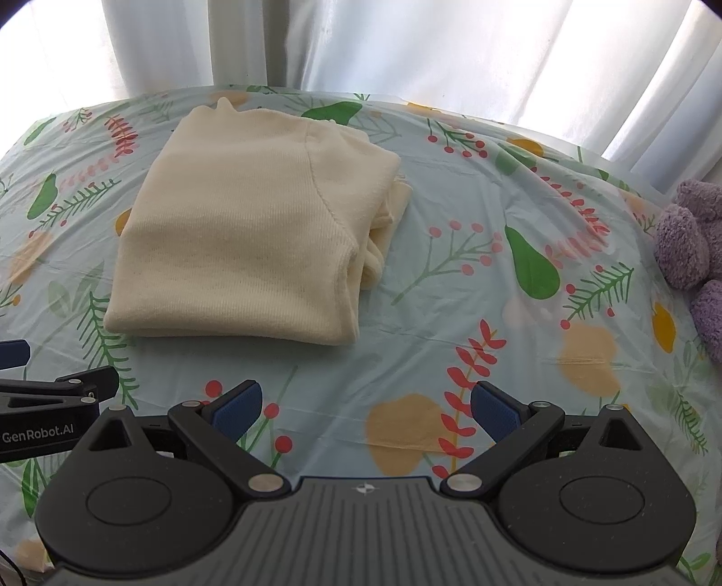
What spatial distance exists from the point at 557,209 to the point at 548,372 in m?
0.203

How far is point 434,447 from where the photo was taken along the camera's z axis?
212mm

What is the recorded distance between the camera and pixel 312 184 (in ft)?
0.802

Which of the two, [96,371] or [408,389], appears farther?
[408,389]

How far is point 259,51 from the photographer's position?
0.372m

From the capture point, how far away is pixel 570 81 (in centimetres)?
35.2

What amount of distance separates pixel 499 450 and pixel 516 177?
1.223ft

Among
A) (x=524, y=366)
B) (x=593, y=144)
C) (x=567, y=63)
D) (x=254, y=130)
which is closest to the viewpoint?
(x=524, y=366)

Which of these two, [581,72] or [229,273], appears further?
[581,72]

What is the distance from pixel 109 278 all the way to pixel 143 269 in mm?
74

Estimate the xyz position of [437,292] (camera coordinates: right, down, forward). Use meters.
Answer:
(0.058, -0.010, 0.267)

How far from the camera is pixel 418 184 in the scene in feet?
1.078

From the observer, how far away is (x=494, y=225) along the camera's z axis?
1.027 feet

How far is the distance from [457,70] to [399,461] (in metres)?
0.503

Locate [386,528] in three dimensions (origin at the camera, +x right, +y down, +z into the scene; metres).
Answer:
(0.003, 0.036, 0.046)

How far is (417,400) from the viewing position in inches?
8.85

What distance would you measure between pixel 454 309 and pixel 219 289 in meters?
0.177

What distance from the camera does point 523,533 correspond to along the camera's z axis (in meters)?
0.041

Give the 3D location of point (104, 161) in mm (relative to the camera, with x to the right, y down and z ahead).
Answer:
(-337, -187, 309)

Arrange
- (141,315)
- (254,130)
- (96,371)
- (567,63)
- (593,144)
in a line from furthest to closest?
(593,144)
(567,63)
(254,130)
(141,315)
(96,371)

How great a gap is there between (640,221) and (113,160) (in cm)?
72.3

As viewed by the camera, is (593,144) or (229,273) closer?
(229,273)

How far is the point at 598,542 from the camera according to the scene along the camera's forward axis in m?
0.034
